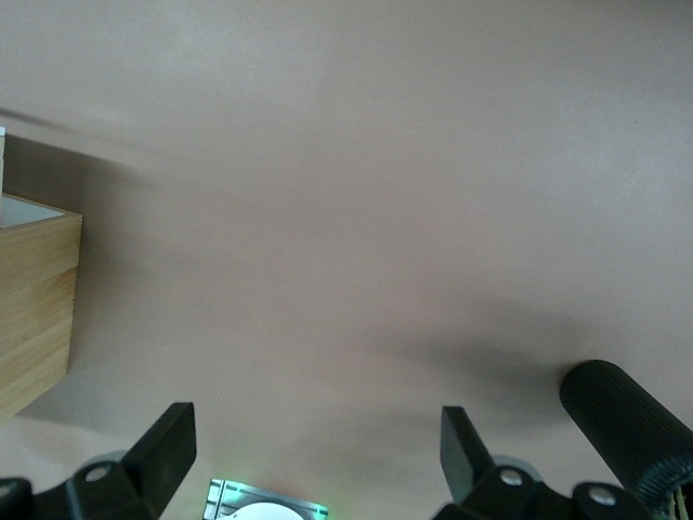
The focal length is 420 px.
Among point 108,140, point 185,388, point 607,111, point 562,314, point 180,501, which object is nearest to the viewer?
point 607,111

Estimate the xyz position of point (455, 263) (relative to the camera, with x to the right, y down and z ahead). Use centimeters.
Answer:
(14.1, 0.3, 55.8)

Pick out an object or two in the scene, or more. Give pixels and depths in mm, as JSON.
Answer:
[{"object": "box", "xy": [33, 304], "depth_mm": 510}]

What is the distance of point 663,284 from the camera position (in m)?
0.552

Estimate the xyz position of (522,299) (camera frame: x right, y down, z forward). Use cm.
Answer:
(23.5, 5.1, 56.7)

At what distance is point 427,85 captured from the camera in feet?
1.641

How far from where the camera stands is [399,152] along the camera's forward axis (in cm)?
52.2

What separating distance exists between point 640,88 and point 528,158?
0.480 ft

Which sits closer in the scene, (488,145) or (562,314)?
(488,145)

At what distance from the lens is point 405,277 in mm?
566

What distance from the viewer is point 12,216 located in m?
0.533

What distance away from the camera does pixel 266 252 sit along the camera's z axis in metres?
0.565

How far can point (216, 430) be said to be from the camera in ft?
2.119

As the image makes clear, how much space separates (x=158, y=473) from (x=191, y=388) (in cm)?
55.3

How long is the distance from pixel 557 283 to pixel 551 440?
9.81 inches

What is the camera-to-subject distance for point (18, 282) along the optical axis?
478 mm

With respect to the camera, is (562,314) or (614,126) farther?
(562,314)

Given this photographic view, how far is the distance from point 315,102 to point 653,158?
16.58 inches
